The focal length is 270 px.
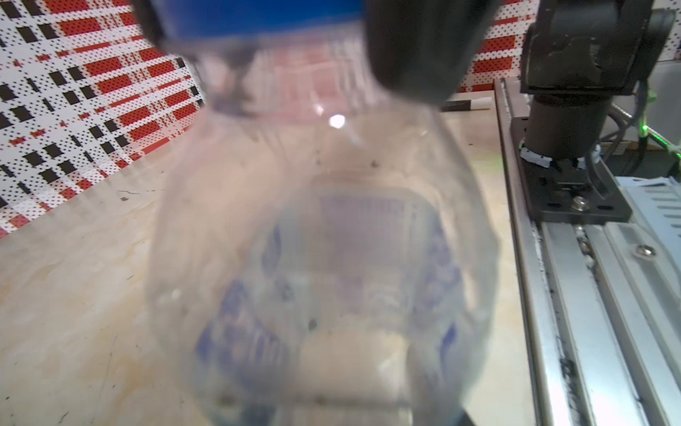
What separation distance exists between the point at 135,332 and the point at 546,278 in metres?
0.332

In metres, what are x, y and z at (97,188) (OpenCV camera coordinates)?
(-0.454, -0.043, 0.518)

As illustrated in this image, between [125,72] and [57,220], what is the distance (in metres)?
0.344

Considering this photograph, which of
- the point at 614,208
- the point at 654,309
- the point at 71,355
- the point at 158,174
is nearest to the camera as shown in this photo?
the point at 654,309

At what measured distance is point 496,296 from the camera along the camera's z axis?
187 millimetres

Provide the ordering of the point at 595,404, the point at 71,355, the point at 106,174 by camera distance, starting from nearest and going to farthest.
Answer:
the point at 595,404 → the point at 71,355 → the point at 106,174

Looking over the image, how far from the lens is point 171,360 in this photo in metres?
0.205

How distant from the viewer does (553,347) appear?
6.10 inches

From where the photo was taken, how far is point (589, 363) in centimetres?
14.5

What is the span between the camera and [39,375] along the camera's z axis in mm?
225

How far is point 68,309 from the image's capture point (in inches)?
10.93

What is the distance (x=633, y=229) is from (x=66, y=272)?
569mm

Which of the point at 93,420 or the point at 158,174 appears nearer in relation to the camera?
the point at 93,420

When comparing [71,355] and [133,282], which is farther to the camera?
[133,282]

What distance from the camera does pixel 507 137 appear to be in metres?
0.342

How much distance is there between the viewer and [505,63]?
493mm

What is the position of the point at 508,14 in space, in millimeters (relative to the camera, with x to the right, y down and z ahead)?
(296, -326, 451)

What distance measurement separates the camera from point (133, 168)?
55.9cm

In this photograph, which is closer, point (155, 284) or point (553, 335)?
point (553, 335)

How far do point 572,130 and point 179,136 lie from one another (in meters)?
0.766

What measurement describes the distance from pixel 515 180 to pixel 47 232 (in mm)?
645

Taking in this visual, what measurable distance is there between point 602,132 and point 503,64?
33.2cm

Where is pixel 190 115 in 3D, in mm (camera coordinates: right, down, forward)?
(-410, -251, 747)
